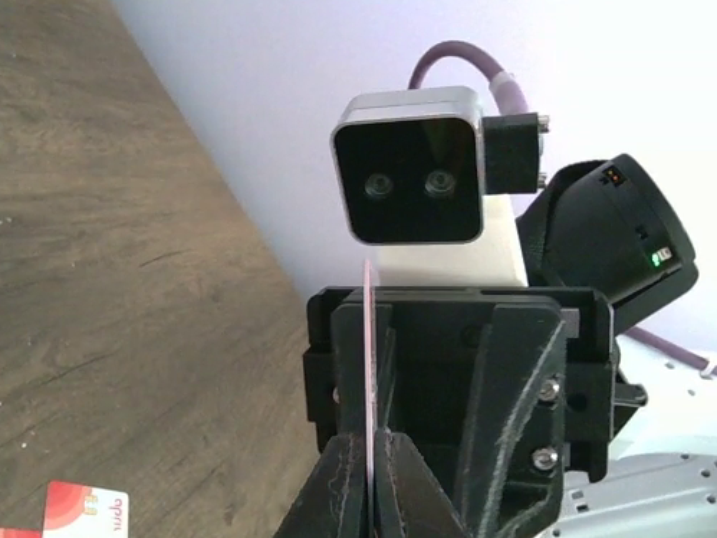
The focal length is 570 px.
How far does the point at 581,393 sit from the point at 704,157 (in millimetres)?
574

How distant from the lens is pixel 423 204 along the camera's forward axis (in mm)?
171

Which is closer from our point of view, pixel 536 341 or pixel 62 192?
pixel 536 341

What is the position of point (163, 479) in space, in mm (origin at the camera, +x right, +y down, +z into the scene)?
(-135, 145, 391)

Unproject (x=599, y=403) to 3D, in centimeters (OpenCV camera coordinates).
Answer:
(7.9, 4.4, 18.2)

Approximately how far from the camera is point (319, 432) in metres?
0.208

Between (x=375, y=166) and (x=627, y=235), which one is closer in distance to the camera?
(x=375, y=166)

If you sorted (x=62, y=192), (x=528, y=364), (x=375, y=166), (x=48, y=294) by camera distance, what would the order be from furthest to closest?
(x=62, y=192) > (x=48, y=294) > (x=375, y=166) > (x=528, y=364)

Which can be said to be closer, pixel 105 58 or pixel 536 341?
pixel 536 341

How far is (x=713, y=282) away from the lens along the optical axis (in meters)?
0.654

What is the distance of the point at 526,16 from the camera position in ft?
2.112

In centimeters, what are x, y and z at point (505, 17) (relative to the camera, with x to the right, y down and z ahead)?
(17.2, -29.3, 64.9)

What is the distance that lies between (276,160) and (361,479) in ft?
2.304

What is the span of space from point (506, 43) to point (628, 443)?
19.74 inches

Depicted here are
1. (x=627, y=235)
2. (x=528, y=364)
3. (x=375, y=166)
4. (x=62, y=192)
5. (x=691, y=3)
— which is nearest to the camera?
(x=528, y=364)

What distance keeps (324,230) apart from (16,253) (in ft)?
1.354

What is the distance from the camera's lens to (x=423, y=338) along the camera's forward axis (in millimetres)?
177

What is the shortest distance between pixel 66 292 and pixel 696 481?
18.29 inches

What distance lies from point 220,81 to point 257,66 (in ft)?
0.185

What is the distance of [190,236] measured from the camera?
579 mm

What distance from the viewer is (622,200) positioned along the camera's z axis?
22.8 cm

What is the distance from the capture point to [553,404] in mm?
162

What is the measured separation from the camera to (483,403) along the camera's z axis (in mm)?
133
